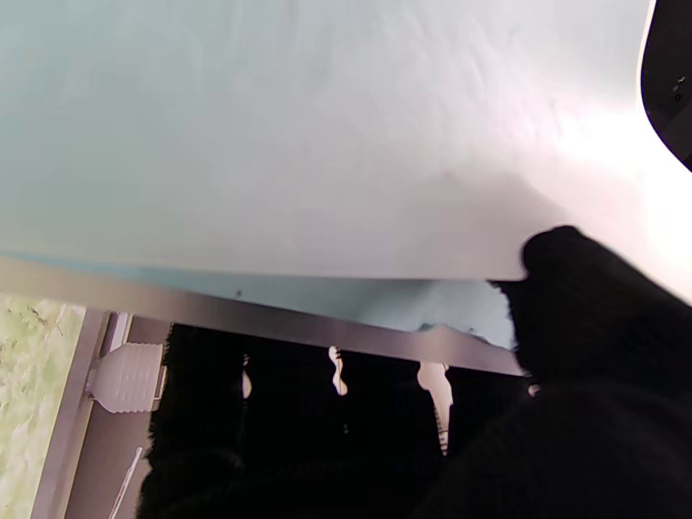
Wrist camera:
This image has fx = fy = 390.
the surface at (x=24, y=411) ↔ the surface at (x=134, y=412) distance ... 8.7 inches.
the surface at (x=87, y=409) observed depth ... 21.9 inches.
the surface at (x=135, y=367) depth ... 24.3 inches.
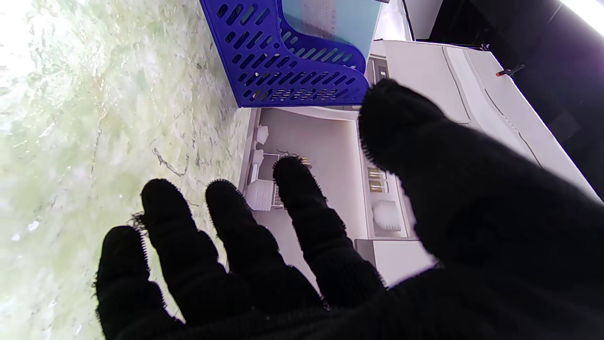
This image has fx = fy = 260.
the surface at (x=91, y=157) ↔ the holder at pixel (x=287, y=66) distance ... 15.9 inches.
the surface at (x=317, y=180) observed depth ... 31.9 inches.
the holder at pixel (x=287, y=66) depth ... 20.7 inches.
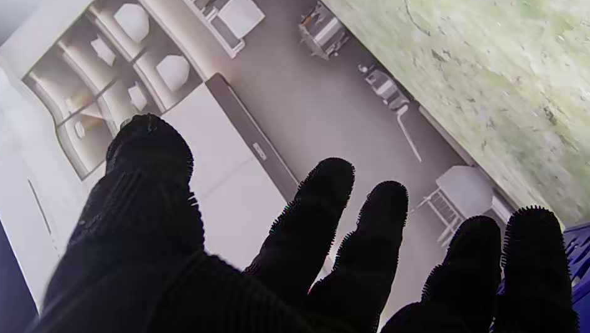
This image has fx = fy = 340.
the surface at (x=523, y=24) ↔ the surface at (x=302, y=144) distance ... 23.9 inches.
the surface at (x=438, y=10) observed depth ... 10.6 inches.
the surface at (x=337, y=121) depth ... 30.7 inches.
